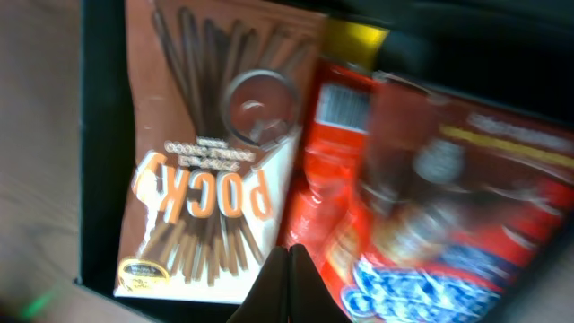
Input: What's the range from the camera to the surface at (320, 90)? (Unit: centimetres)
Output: approximately 13.7 centimetres
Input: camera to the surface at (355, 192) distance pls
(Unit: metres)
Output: approximately 0.116 metres
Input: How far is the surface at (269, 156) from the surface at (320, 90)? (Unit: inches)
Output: approximately 1.6 inches
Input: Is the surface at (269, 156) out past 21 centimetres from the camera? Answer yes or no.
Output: no
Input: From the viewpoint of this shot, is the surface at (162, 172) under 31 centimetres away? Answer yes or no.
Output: yes
